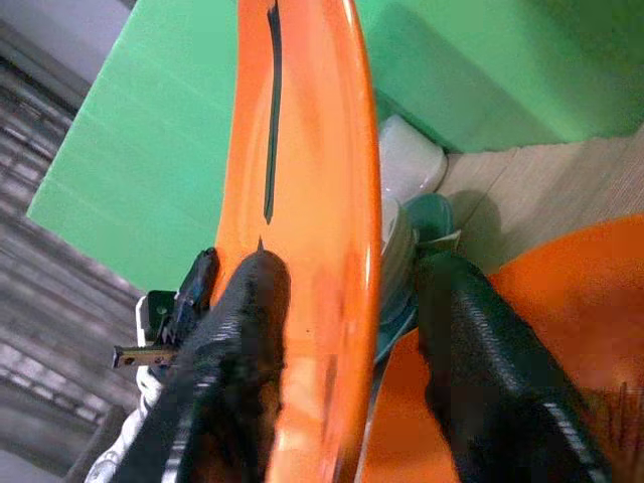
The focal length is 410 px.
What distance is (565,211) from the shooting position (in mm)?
286

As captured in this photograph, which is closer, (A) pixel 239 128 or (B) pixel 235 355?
(B) pixel 235 355

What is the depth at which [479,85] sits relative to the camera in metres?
0.33

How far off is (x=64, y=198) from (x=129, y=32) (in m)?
0.28

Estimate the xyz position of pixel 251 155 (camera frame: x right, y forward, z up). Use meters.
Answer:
(-0.043, 0.249, 0.050)

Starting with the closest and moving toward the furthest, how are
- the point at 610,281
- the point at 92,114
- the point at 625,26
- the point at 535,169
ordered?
the point at 610,281, the point at 625,26, the point at 535,169, the point at 92,114

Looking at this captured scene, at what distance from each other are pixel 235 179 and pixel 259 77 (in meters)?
0.08

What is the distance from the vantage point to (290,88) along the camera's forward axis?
17.2 cm

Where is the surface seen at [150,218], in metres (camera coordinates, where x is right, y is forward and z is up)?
(-0.280, 0.663, 0.031)

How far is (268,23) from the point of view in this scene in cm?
18.3

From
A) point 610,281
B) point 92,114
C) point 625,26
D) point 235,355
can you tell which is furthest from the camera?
point 92,114

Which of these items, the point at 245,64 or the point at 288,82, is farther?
the point at 245,64

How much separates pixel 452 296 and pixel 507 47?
0.26 meters

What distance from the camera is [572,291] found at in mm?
183

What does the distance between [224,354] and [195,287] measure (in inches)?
9.85

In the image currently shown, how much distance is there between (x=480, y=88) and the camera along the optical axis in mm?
334

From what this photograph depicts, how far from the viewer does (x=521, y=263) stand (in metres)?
0.20

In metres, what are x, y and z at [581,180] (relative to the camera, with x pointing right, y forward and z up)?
(0.186, 0.289, 0.041)

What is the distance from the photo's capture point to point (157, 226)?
0.67 metres

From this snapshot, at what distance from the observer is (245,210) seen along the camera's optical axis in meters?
0.26

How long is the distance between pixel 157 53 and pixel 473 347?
2.103 ft

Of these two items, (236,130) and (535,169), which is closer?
(236,130)

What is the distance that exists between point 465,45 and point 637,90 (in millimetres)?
114
